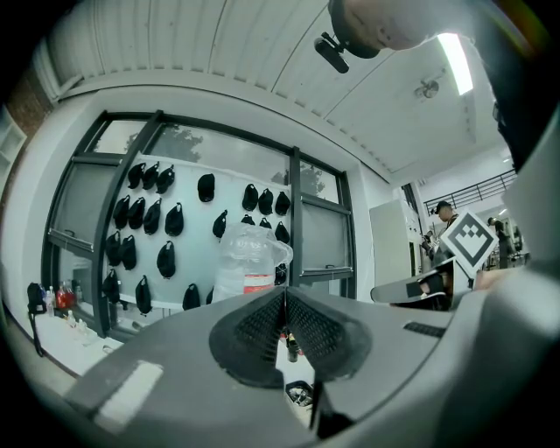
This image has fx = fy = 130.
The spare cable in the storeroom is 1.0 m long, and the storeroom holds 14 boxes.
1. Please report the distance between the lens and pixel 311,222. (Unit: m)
Around 1.41 m.
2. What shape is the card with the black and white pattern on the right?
It is a square, tilted so it looks like a diamond.
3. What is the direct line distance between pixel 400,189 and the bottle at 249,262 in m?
Around 4.04 m.
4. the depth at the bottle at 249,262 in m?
Around 0.48 m.
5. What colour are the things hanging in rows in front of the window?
They are black.
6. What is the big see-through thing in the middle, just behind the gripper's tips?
A clear plastic bottle
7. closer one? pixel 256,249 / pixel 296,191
Pixel 256,249.
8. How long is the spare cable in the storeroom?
The spare cable is 1.0 m long.
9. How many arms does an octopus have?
An octopus has eight arms.
